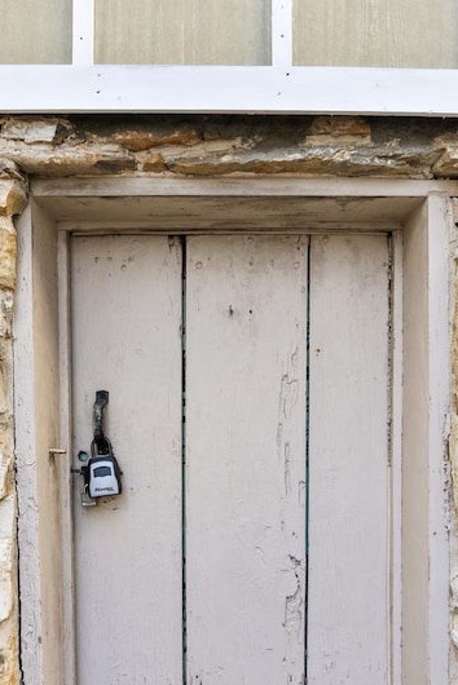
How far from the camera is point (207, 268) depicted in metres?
1.92

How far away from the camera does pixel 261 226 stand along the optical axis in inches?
74.7

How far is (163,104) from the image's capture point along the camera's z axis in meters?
1.59

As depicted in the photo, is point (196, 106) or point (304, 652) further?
point (304, 652)

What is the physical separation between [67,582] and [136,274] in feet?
2.70

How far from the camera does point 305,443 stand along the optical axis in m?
1.90

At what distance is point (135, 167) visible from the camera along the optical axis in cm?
167

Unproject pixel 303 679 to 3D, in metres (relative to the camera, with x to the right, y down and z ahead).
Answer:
(0.20, 0.91, 1.88)

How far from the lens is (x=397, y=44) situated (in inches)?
65.8

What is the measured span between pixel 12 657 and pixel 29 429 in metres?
0.51

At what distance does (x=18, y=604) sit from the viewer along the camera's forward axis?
5.32ft

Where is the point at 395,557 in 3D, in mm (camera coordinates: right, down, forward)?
(436, 566, 1854)

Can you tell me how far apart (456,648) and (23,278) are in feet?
4.28

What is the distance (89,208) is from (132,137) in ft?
0.78

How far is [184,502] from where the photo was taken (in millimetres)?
1890

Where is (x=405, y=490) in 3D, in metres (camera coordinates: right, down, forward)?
(0.46, 0.39, 1.84)

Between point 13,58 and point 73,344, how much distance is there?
2.25 feet

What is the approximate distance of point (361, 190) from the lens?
1.71 meters

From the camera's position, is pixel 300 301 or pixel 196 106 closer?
pixel 196 106

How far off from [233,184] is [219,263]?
275mm
